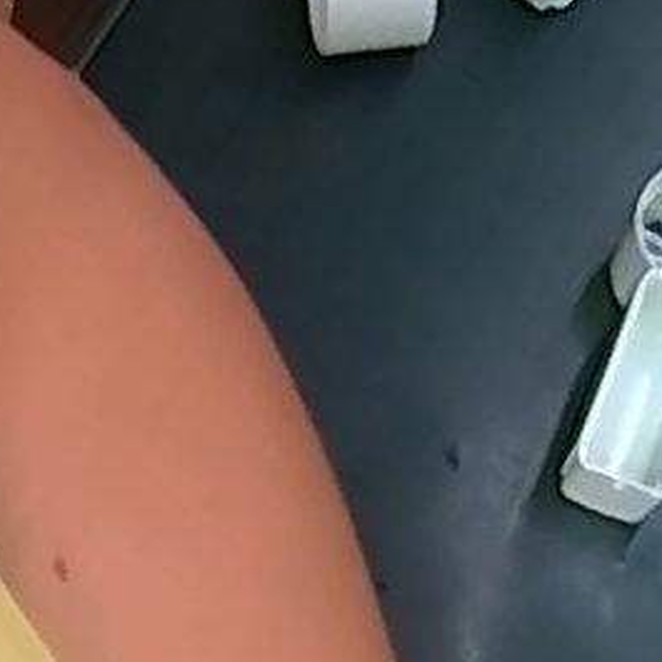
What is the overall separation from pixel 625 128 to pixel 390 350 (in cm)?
10.0

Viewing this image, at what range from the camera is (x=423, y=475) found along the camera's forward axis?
1.259 ft

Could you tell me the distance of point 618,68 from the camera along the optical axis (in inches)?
17.24

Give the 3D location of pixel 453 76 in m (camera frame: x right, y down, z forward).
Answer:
(0.035, -0.073, 0.433)

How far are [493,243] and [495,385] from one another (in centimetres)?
4.3

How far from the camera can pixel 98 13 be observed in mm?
437

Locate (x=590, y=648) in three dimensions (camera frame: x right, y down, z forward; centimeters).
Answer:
(6.7, 8.2, 37.2)

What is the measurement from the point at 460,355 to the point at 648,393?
58mm

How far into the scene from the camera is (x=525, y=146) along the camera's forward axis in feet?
1.399

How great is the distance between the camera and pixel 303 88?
1.418 ft

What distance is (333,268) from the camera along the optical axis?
0.407 metres

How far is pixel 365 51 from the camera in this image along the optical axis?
421 mm

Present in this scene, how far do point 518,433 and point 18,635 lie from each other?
0.468 feet

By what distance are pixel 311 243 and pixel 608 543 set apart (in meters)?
0.116

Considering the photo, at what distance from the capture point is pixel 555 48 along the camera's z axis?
0.438 metres

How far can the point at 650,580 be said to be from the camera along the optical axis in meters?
0.376

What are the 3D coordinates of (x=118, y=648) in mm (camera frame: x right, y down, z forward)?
(-46, 69, 309)
